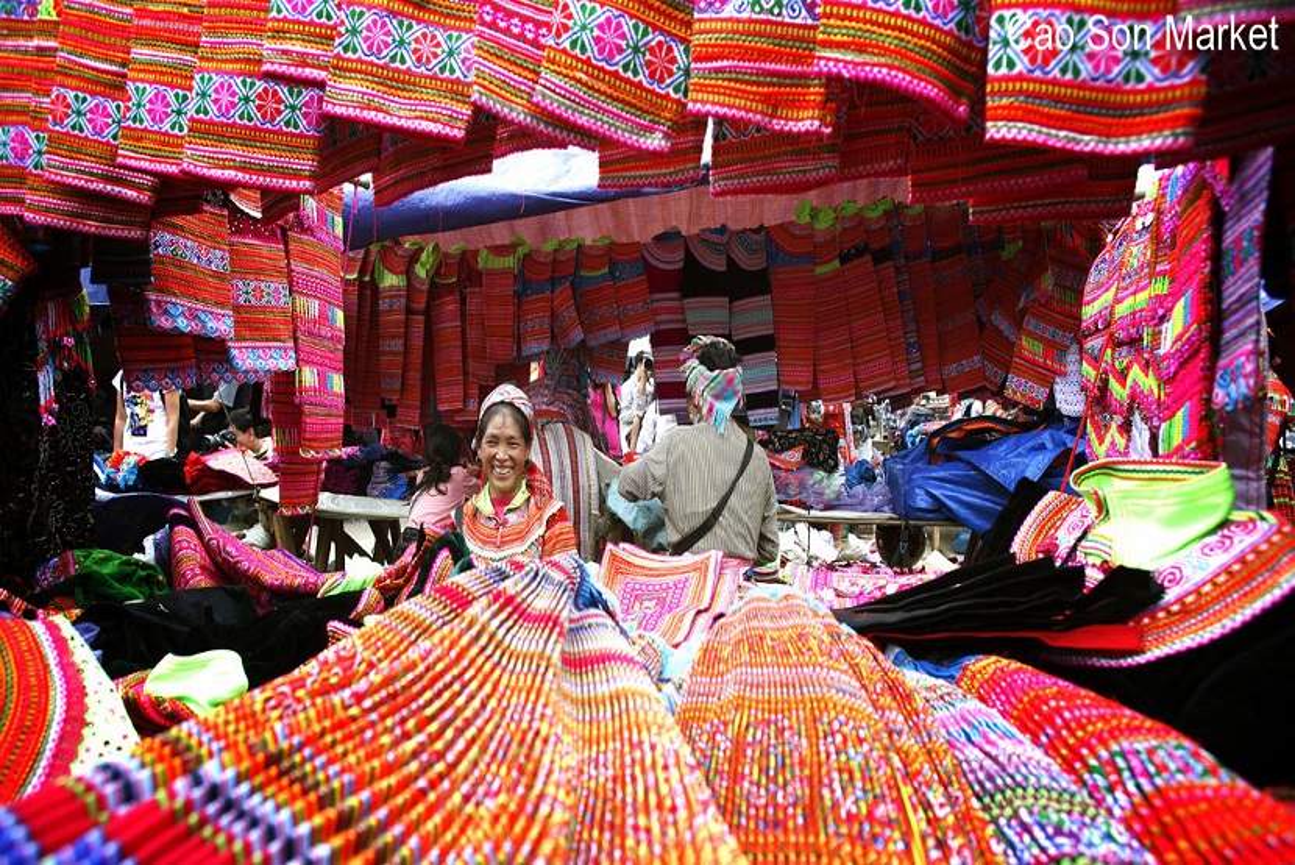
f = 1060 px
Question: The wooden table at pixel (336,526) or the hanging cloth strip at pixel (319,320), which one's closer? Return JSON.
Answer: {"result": "hanging cloth strip"}

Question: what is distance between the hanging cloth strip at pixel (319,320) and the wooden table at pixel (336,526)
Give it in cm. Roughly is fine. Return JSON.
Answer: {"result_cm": 237}

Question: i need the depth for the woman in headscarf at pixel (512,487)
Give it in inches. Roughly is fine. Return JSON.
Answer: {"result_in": 128}

